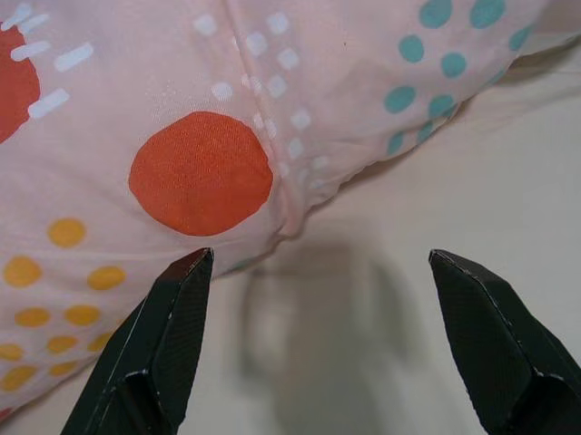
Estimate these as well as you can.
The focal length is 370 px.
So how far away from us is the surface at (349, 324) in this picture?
About 20.1 centimetres
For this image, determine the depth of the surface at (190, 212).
About 15.8 centimetres
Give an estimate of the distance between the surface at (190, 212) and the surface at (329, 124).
About 7.3 centimetres
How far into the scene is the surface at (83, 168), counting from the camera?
About 14.2 centimetres
